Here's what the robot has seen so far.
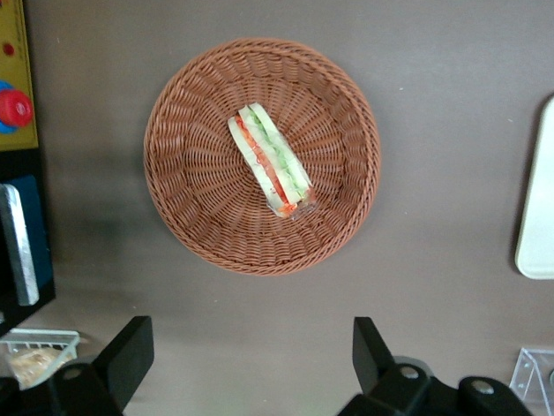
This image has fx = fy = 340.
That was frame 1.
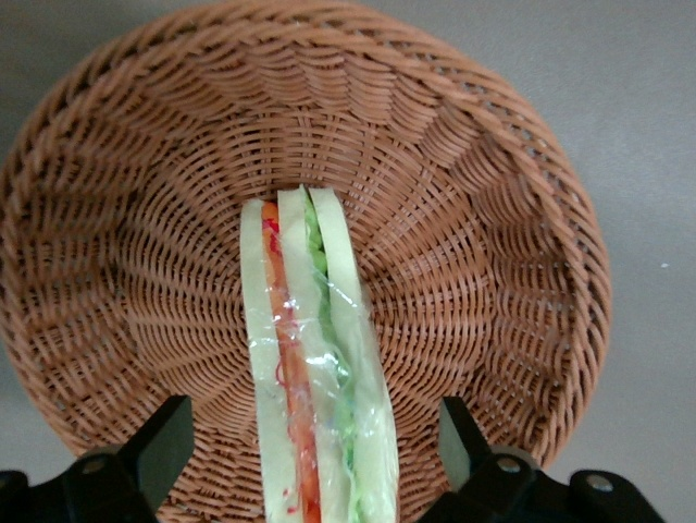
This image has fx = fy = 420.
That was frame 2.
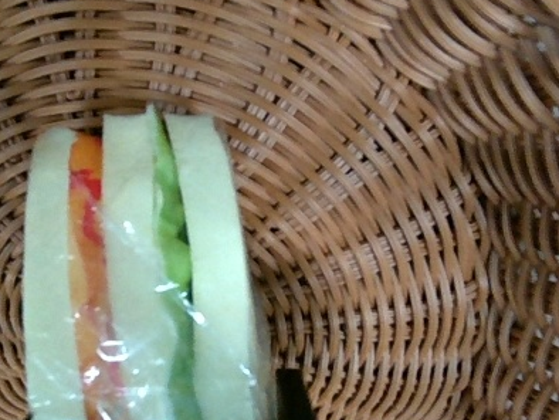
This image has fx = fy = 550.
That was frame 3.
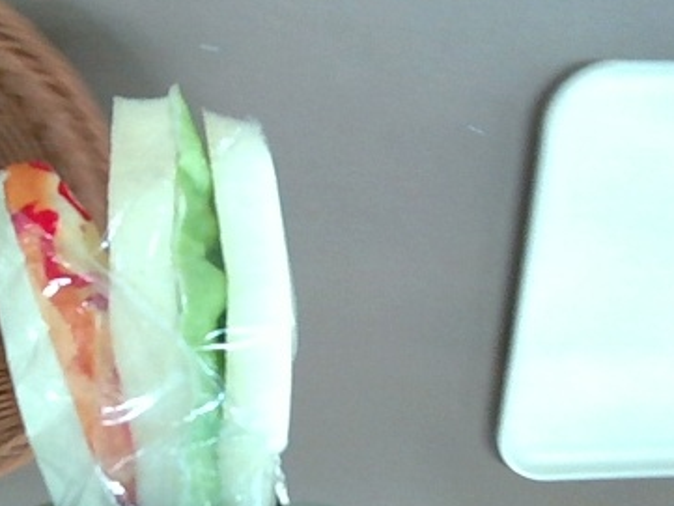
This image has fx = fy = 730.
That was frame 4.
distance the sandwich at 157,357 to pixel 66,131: 24 cm
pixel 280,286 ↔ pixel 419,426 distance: 36 cm
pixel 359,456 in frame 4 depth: 47 cm
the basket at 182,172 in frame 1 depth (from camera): 47 cm
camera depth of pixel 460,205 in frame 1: 48 cm
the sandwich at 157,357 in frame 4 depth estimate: 11 cm
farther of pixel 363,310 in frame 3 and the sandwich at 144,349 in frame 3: pixel 363,310 in frame 3
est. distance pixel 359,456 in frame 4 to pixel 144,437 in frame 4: 38 cm
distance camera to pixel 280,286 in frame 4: 13 cm
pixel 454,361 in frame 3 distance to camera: 18 cm
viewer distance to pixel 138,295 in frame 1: 55 cm
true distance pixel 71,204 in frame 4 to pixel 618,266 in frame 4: 38 cm
